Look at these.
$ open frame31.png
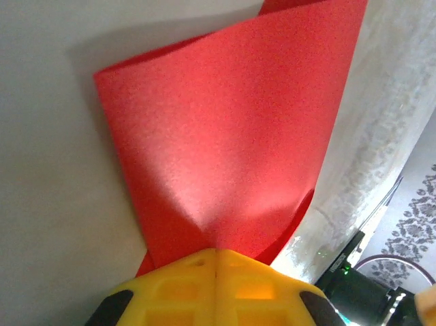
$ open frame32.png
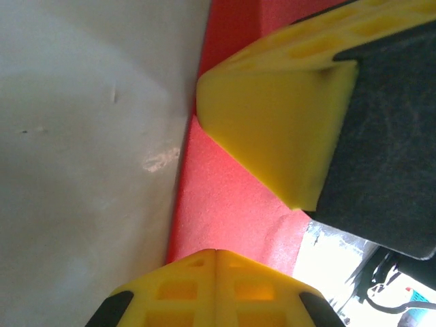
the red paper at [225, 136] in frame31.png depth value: 7 cm.
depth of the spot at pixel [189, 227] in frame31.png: 8 cm.
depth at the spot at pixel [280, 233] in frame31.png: 13 cm.
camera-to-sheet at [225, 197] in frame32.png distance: 10 cm.
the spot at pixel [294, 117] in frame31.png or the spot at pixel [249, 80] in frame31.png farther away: The spot at pixel [294, 117] in frame31.png.
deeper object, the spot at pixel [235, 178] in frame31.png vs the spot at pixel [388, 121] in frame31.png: The spot at pixel [388, 121] in frame31.png.
